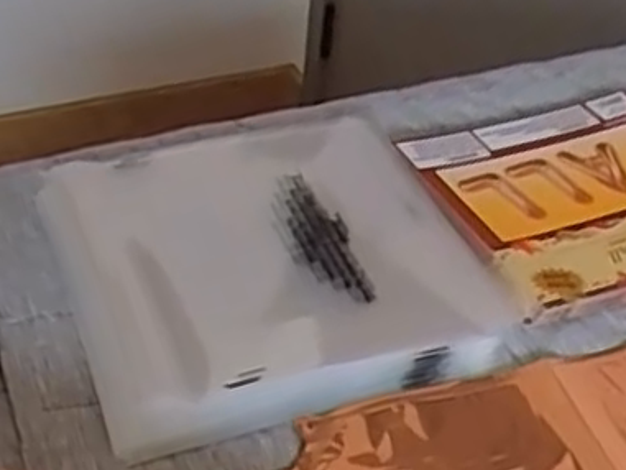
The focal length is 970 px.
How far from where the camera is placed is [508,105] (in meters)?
0.697

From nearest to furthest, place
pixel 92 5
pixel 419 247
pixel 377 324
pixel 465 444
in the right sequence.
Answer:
pixel 465 444, pixel 377 324, pixel 419 247, pixel 92 5

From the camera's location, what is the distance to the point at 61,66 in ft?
5.516

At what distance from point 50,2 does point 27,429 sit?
1172mm

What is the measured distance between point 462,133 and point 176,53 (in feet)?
3.890

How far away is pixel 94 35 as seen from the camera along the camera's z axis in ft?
5.322

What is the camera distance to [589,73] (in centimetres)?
74.3

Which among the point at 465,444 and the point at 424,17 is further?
the point at 424,17

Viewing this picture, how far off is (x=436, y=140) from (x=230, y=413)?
0.847ft

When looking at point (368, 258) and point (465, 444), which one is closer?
point (465, 444)

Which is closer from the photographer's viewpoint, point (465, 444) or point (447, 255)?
point (465, 444)

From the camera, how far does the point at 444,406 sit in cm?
48.1

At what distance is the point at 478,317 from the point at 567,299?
0.056 metres

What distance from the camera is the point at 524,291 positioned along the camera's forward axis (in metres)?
0.540

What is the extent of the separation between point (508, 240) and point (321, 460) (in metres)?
0.192

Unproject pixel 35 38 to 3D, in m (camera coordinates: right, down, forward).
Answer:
(-0.456, -0.321, 1.585)

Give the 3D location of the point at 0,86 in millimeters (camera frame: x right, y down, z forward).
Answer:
(-547, -260, 1685)

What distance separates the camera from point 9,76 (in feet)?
5.466

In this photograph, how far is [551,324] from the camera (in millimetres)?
530

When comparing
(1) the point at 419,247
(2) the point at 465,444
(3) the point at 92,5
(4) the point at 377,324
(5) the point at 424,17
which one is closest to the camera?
(2) the point at 465,444

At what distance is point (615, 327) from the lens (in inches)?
21.11

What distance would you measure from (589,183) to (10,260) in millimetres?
357

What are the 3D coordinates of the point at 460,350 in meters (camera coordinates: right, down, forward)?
(0.077, 0.061, 0.506)
